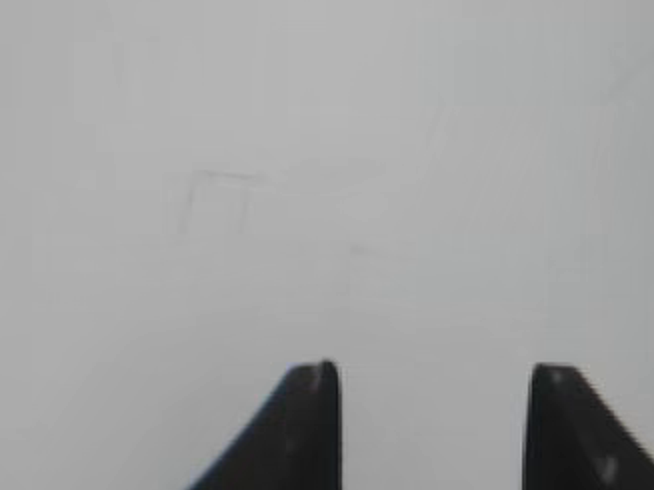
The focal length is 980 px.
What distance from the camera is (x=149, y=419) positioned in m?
0.361

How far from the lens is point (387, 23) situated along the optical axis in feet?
1.649

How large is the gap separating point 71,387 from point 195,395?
0.043m

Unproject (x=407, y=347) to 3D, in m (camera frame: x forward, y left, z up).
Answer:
(0.386, -0.031, -0.040)

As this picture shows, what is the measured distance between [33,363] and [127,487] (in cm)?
5.9

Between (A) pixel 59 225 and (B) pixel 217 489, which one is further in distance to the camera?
(A) pixel 59 225

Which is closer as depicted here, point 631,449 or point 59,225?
point 631,449

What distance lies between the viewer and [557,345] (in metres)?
0.391

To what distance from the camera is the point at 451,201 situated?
0.433 m

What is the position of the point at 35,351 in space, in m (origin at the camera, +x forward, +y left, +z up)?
(0.373, 0.105, -0.038)

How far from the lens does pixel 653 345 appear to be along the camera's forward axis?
394mm

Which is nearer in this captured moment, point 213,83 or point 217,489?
point 217,489

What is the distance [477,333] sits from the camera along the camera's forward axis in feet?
1.284

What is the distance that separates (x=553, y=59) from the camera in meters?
0.494

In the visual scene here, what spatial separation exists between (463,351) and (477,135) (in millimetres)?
120

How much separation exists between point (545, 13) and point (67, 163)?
0.259 meters

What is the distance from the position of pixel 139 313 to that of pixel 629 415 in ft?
0.629

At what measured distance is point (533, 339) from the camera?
15.40 inches

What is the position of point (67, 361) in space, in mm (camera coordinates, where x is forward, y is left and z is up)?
(371, 93, -41)

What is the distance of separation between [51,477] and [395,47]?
0.859 feet

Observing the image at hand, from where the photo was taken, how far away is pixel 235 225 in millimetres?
416
